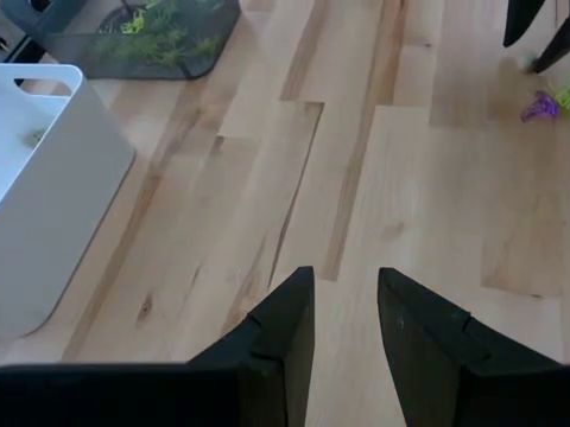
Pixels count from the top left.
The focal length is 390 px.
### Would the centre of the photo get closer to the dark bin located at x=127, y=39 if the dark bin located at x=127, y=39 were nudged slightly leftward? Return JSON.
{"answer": "no"}

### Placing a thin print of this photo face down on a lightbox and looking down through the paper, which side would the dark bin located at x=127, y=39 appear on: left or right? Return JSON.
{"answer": "right"}

